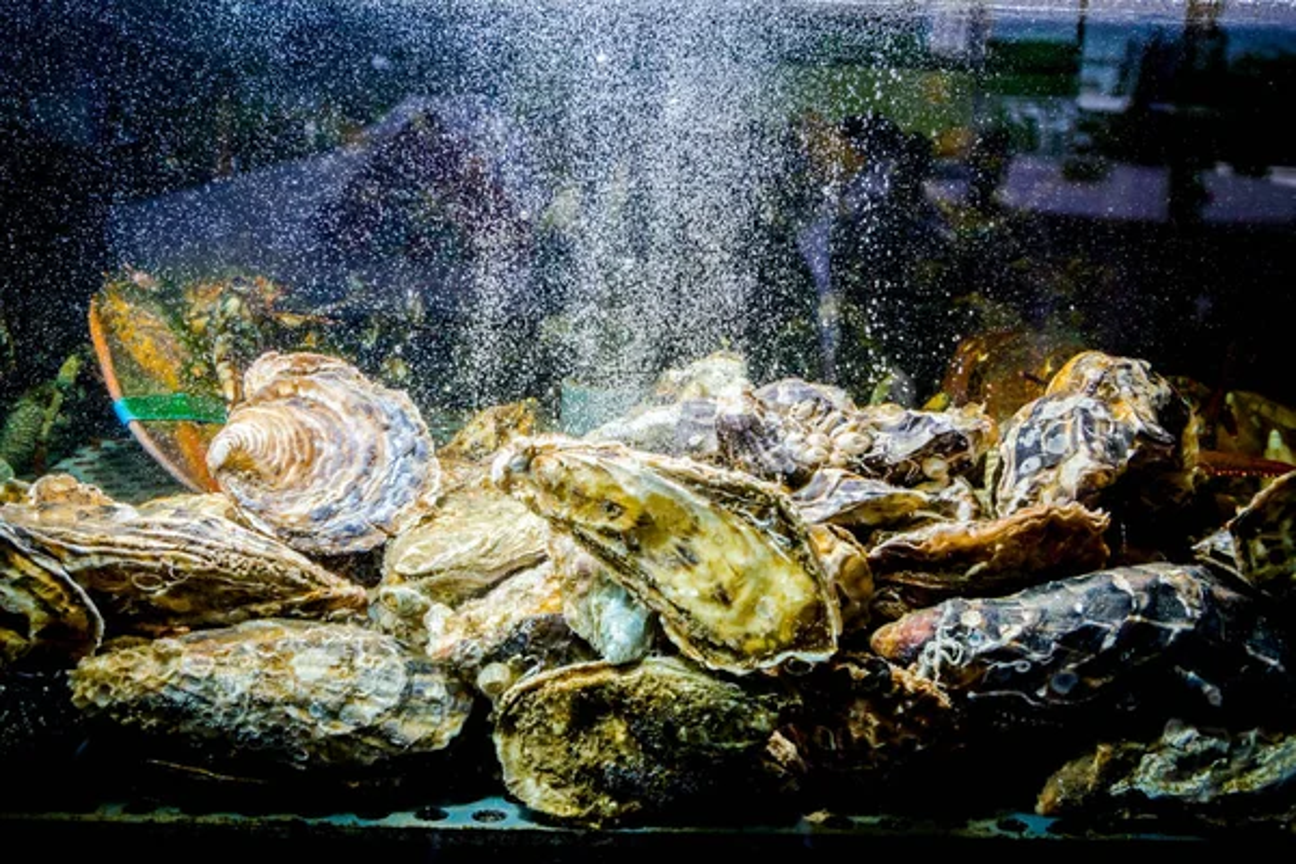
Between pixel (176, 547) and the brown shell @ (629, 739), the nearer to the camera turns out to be the brown shell @ (629, 739).
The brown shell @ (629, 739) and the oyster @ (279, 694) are 11.1 cm apart.
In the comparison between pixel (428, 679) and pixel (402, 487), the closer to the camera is pixel (428, 679).
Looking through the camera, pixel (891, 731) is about 32.9 cm away.
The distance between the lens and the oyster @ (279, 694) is 33.3 cm.
